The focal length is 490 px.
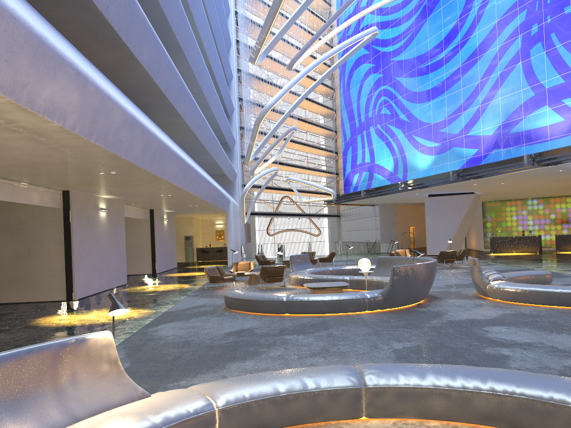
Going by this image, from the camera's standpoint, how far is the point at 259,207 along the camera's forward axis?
46102 mm

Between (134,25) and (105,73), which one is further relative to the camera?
(105,73)

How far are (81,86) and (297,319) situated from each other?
5.92 metres

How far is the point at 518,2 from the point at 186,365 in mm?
23831

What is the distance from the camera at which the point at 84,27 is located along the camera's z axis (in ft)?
37.4

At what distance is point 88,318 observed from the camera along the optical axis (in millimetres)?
11582

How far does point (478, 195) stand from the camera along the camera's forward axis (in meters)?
32.7

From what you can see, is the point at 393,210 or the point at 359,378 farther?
the point at 393,210

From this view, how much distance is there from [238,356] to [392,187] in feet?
84.0

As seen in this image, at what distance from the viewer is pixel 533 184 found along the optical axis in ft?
91.1

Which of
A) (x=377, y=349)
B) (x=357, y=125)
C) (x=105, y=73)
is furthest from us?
(x=357, y=125)

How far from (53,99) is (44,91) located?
29 centimetres

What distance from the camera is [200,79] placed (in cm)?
2165

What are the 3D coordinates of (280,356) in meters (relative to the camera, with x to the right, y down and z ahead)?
(-0.07, 1.81, 7.13)

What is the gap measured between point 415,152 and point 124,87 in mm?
20519

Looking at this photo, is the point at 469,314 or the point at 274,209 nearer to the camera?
the point at 469,314

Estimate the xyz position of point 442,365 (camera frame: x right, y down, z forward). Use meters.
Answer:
(1.51, 1.30, 4.76)

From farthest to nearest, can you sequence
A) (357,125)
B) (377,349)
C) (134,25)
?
(357,125) → (134,25) → (377,349)

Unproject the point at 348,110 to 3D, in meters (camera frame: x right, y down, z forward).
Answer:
(5.14, -9.81, 40.12)

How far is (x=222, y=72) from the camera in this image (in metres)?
30.1

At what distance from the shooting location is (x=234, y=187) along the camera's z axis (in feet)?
127

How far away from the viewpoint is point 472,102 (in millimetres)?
26230

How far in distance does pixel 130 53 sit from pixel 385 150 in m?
24.5
